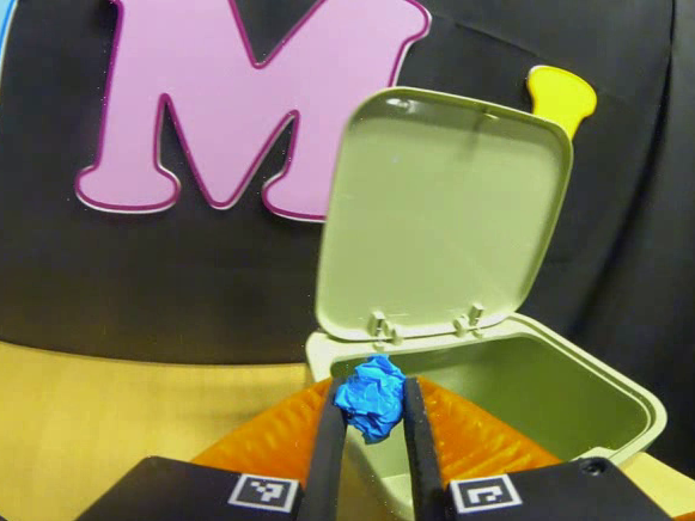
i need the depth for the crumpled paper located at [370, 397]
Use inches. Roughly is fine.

Looks like 5 in.

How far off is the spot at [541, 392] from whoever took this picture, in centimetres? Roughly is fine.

I'd estimate 28 cm.

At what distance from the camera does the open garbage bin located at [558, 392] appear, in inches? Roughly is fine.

Roughly 10 in from the viewpoint.

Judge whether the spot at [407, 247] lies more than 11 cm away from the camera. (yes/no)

yes

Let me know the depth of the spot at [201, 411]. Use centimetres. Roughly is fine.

Its depth is about 46 cm.

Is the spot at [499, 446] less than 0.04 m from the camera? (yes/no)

no

